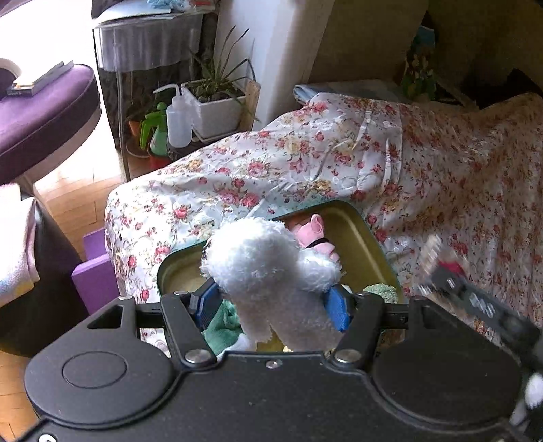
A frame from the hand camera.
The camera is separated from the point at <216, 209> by 367 mm.
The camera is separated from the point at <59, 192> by 724 mm.
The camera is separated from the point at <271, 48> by 409 mm.
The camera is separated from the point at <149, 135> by 723 mm.
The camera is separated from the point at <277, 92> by 450 mm.
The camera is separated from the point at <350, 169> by 380 mm.
